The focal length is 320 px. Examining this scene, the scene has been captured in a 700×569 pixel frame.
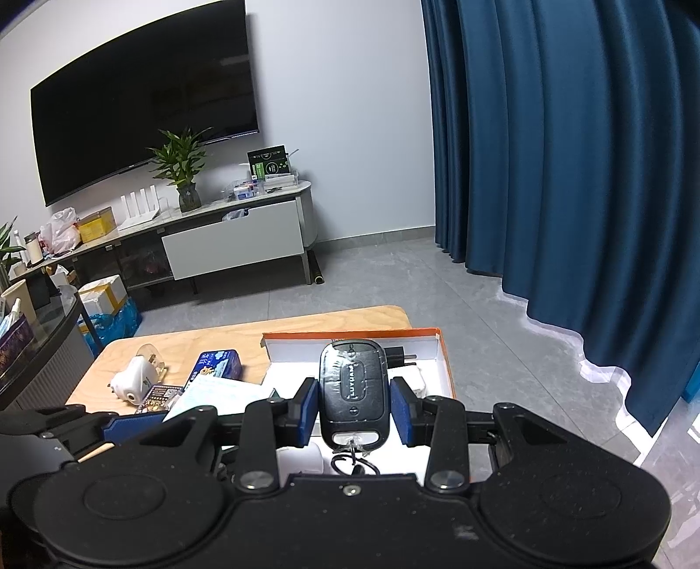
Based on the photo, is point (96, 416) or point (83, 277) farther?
point (83, 277)

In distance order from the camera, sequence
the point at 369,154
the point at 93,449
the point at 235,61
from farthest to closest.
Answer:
1. the point at 369,154
2. the point at 235,61
3. the point at 93,449

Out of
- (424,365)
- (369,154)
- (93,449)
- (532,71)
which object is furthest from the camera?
(369,154)

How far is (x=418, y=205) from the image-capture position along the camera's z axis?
6.056 feet

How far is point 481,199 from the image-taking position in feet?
4.34

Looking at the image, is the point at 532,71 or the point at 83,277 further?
the point at 83,277

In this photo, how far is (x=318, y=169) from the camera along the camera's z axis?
1.66 metres

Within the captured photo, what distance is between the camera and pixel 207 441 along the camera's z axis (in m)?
0.07

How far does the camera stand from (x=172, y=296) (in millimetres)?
1652

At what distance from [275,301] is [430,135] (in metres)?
1.23

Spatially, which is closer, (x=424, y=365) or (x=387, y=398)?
(x=387, y=398)

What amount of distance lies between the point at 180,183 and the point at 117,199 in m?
0.54

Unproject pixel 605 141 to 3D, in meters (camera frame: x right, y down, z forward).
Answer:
(0.714, -0.470, 0.614)

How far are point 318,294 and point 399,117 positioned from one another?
1.05 metres

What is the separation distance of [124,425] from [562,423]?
3.107 ft

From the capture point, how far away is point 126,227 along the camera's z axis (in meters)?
1.40

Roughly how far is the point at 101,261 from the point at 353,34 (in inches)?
69.30

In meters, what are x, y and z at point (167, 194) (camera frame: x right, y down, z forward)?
(-1.016, -0.625, 1.513)

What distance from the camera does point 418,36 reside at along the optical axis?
1.29m

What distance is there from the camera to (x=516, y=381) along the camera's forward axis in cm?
88.7

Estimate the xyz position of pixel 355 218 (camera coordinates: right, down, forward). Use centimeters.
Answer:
(2.2, -52.0, 184.2)

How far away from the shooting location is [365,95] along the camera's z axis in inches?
57.51

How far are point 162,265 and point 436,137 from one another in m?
1.55
